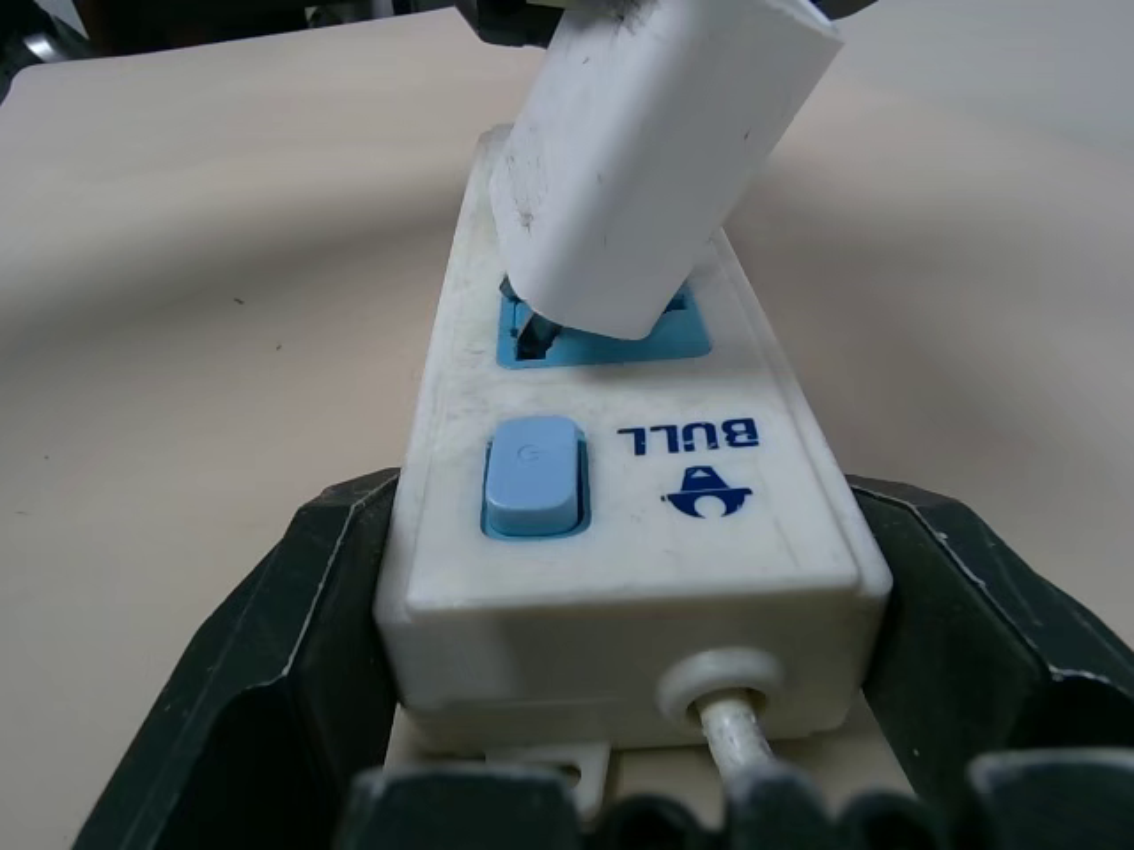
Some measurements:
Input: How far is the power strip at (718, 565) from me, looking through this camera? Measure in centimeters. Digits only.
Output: 7.3
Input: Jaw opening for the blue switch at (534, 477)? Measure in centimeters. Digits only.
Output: 1.1
